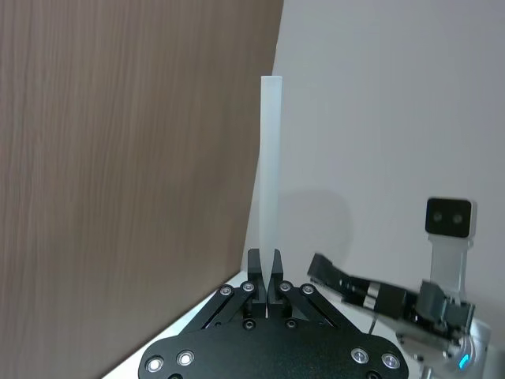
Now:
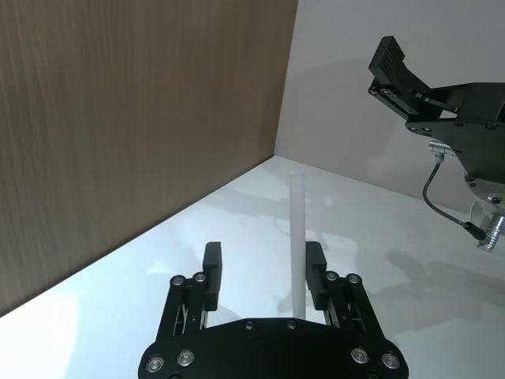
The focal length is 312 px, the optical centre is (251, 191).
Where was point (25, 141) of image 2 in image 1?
[13, 306]
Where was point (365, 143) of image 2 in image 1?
hidden
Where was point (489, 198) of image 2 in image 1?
[415, 356]
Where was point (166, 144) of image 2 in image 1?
[140, 282]
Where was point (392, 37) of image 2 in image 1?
[321, 254]
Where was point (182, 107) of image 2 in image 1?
[157, 247]
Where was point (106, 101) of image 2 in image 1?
[91, 256]
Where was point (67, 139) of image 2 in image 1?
[51, 296]
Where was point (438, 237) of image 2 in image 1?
hidden
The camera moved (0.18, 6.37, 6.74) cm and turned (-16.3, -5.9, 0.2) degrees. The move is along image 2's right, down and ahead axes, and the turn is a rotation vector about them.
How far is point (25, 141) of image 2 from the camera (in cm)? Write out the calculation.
Match in image 1: (13, 306)
Lens distortion: small
Corrected for the turn = (13, 306) rotated by (16.3, 5.9, -0.2) degrees = (72, 209)
Disparity in y = 209 - 141 = 68 px
Pixels from centre = 209 - 191 = 18 px
Depth = (focal length * move down - pixels from centre * move ahead) / disparity = (312 * 6.37 - 18 * 6.74) / 68 = (1987.44 - 121.32) / 68 = 1866.12 / 68 = 27.4 cm
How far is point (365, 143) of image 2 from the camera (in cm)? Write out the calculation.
Match in image 1: hidden, so can't triangulate
Depth ~ 69.4 cm
